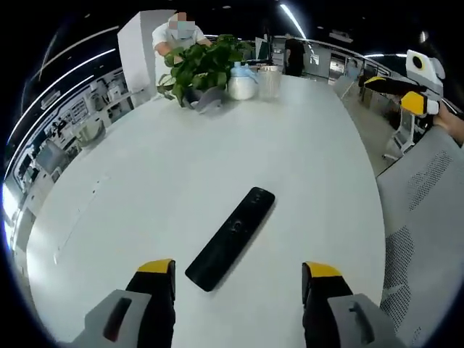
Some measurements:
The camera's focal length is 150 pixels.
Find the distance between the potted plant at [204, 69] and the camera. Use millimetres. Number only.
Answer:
402
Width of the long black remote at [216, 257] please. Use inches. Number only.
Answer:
1.5
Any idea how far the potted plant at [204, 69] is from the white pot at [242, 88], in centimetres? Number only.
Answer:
16.0
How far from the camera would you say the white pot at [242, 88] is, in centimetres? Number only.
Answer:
47.6
